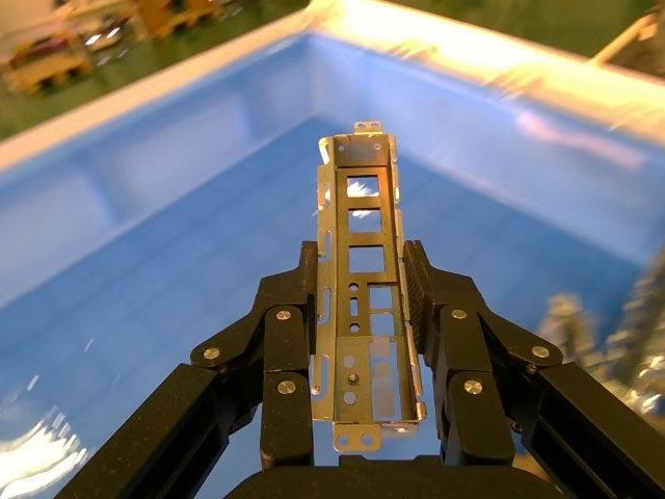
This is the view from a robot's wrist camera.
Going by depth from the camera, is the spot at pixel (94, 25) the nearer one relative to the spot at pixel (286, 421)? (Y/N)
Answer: N.
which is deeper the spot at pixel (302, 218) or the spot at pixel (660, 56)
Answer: spot at pixel (660, 56)
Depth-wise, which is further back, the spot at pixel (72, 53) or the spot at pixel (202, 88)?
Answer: spot at pixel (72, 53)
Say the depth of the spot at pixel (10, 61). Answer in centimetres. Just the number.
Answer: 302.5
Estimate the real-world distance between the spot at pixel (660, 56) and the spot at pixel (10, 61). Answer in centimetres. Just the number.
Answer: 361.2
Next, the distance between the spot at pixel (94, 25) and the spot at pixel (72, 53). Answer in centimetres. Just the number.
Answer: 25.3
